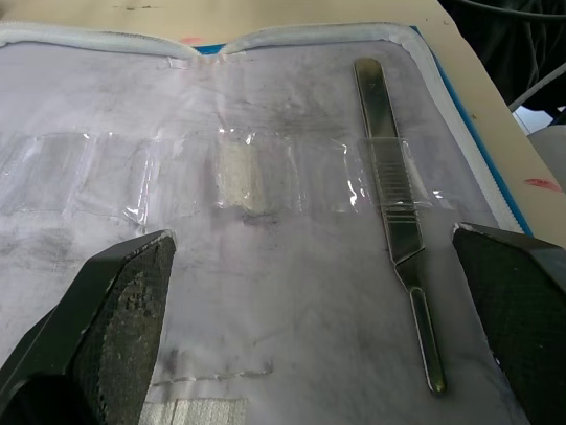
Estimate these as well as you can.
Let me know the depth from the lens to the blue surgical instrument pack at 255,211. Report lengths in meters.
Roughly 0.114 meters from the viewpoint.
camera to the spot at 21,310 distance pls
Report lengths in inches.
Looks like 3.9 inches.
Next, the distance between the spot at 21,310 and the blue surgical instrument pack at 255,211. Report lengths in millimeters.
Around 63 millimeters.
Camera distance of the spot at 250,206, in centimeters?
Close to 11.5 centimeters.
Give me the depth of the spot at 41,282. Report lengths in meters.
That's 0.102 meters.
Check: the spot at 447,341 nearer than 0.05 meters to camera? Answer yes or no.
no
